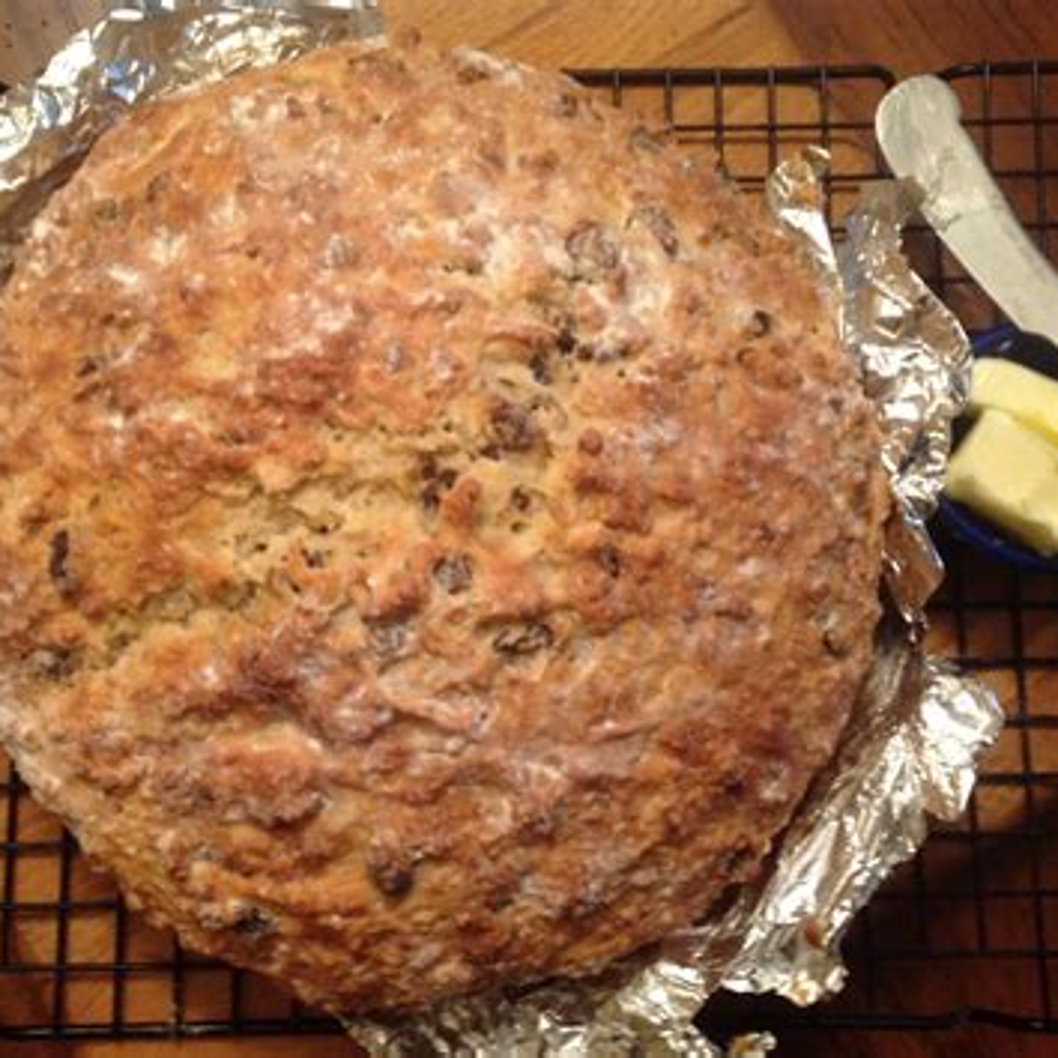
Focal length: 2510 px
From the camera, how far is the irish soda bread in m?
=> 0.569
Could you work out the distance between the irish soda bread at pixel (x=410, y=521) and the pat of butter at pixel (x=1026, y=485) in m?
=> 0.176
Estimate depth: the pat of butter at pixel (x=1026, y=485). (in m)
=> 0.648
